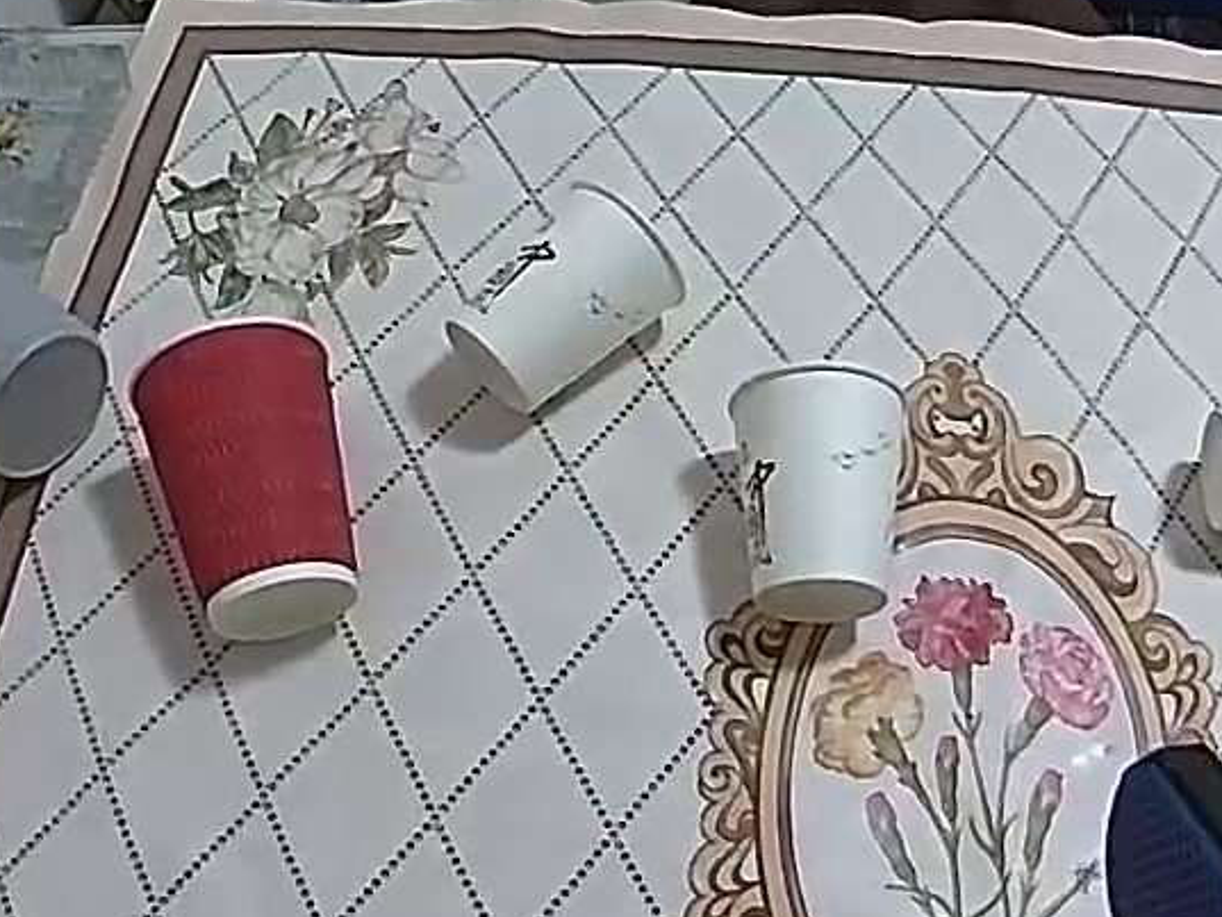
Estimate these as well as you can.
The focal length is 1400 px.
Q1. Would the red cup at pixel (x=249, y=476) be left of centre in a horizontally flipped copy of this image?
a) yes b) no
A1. b

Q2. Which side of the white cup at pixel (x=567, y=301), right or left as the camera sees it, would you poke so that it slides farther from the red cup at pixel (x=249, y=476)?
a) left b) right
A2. a

